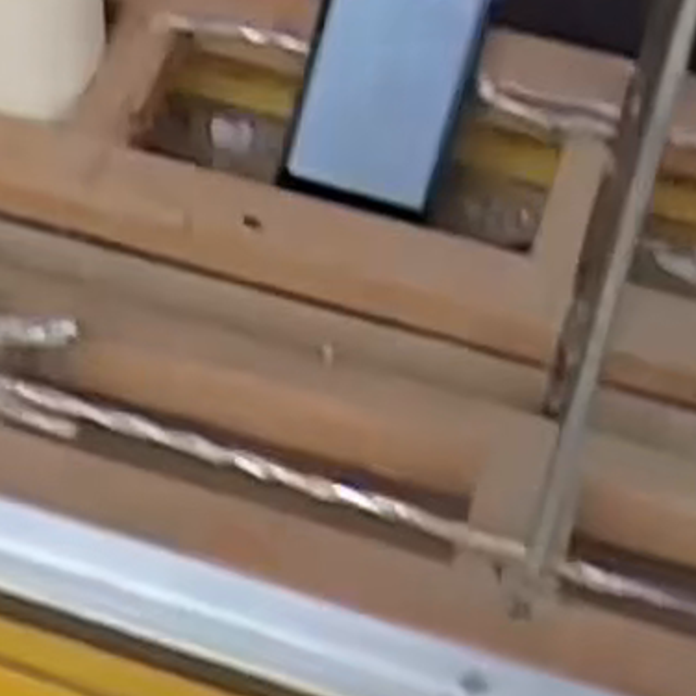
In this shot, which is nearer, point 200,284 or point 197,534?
point 197,534

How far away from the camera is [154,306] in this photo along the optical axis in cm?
57.2

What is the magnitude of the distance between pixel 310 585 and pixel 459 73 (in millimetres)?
281

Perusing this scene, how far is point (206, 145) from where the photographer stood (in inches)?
29.39

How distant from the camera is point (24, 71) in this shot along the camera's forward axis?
624 mm

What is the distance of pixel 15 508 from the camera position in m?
0.454

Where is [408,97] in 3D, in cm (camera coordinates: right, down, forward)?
(2.6, -11.2, 64.1)

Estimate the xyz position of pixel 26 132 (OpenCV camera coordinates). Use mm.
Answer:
(-144, -97, 635)

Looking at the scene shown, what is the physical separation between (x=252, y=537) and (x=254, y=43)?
28.7 centimetres

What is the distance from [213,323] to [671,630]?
0.730ft

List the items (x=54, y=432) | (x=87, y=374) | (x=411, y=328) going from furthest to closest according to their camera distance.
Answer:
(x=411, y=328), (x=87, y=374), (x=54, y=432)

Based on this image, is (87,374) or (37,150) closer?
(87,374)

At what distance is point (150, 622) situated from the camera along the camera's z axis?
45.0cm

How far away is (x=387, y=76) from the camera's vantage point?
25.30 inches

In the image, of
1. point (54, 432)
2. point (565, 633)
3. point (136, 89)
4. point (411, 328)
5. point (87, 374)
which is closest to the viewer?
point (565, 633)

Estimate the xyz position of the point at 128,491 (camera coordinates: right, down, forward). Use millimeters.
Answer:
(-70, 46, 453)

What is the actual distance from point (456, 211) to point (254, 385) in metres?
0.230

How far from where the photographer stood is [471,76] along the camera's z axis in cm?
63.8

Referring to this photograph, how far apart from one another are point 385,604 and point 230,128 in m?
0.365

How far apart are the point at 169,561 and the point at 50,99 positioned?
10.60 inches

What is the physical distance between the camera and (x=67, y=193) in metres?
0.633

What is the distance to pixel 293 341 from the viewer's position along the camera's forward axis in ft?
1.882

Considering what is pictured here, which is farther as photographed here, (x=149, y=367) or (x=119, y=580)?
(x=149, y=367)
